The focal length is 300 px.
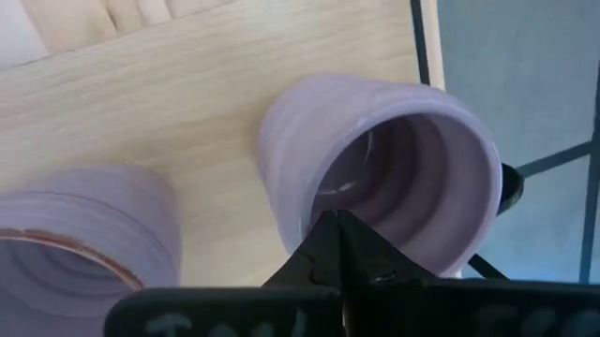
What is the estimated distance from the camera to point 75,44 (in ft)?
0.638

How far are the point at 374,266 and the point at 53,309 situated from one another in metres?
0.158

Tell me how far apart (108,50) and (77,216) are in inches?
4.24

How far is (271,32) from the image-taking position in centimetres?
17.5

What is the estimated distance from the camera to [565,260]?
159.0 cm

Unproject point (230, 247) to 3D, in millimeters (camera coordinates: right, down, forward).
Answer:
(-50, 54, 214)

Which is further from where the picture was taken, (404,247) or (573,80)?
(573,80)

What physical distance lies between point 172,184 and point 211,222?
0.118 feet

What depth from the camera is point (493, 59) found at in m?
1.145

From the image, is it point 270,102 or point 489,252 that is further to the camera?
point 489,252

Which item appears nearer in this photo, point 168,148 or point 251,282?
point 168,148

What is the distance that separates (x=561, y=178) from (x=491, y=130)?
0.502 m

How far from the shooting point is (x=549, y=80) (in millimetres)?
1226

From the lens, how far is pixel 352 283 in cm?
7.7

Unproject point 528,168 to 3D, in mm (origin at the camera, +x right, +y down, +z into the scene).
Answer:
(1018, -12, 1348)

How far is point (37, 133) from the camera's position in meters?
0.166

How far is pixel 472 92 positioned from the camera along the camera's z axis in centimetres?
116.9
